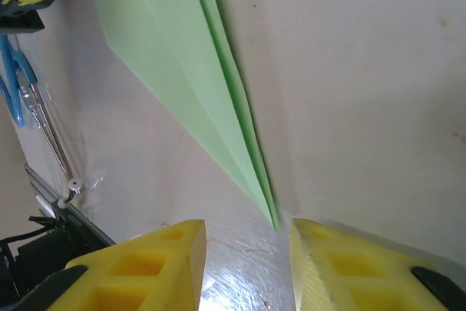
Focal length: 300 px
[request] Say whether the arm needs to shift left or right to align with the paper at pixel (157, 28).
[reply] left
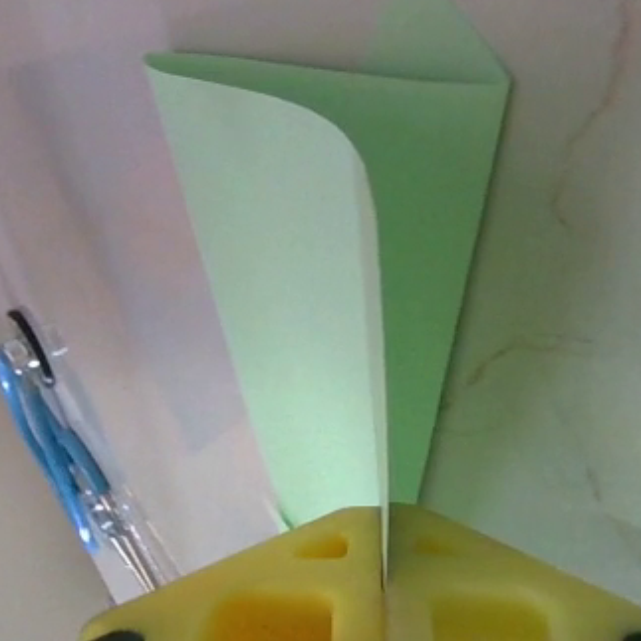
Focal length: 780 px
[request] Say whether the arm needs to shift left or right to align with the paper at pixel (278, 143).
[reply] left
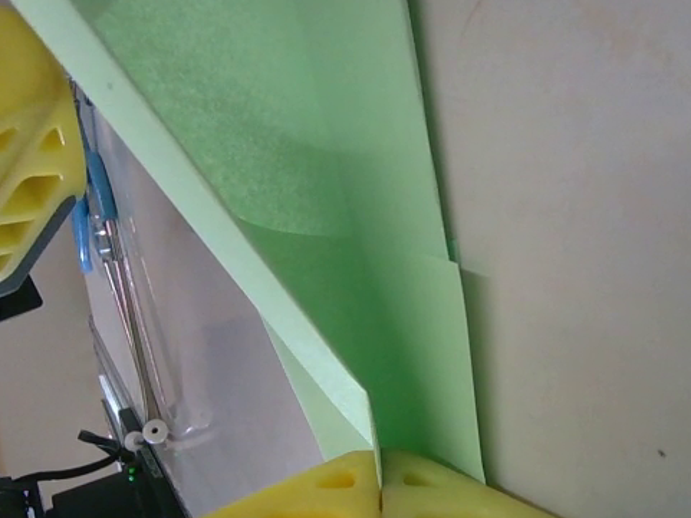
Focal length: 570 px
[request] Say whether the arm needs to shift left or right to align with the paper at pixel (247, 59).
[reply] left
